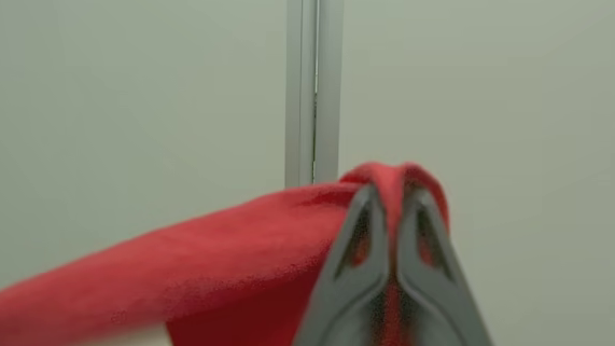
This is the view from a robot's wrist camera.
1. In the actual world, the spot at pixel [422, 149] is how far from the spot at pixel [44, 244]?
534 millimetres
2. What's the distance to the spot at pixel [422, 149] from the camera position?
662 millimetres
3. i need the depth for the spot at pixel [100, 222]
773 millimetres
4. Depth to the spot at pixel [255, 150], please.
721 millimetres
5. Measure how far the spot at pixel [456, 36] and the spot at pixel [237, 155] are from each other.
325 millimetres
